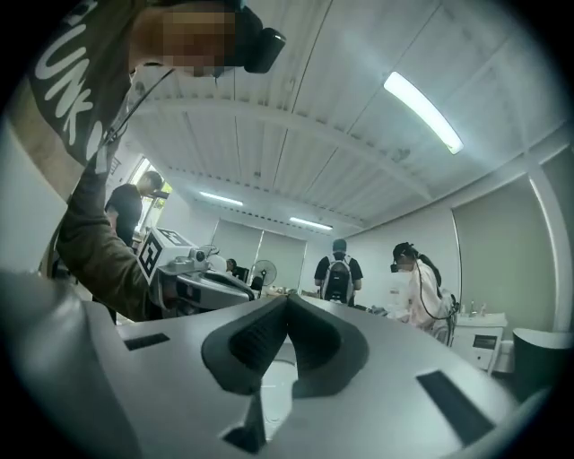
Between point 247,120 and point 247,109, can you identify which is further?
point 247,120

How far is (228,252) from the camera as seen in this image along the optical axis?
412.1 centimetres

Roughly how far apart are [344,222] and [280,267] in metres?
2.465

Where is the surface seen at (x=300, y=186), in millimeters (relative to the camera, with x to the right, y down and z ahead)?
(258, -891, 2739)

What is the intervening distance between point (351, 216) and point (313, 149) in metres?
2.226

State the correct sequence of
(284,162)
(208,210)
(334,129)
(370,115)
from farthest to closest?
1. (208,210)
2. (284,162)
3. (334,129)
4. (370,115)

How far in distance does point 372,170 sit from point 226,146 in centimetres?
249.0

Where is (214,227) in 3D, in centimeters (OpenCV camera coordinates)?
(-238.0, -7.9, 412.4)

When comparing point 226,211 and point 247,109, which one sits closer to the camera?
point 247,109

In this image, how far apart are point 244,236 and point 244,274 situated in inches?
51.22

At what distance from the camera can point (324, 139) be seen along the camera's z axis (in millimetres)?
1453

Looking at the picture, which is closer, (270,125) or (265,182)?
(270,125)

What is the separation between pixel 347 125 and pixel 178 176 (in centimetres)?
388.9

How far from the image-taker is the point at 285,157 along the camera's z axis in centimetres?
207.7

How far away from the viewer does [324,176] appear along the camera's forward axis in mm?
2294

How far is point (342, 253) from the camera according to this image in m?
1.608

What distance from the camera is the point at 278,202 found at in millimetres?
3264

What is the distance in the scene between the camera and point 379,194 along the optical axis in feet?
7.738

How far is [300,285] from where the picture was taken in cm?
434.3

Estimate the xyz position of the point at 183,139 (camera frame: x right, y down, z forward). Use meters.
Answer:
(-1.927, -1.673, 1.863)

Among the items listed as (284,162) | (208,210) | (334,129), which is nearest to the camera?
(334,129)

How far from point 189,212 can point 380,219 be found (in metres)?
5.703

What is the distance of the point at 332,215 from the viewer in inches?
133.41
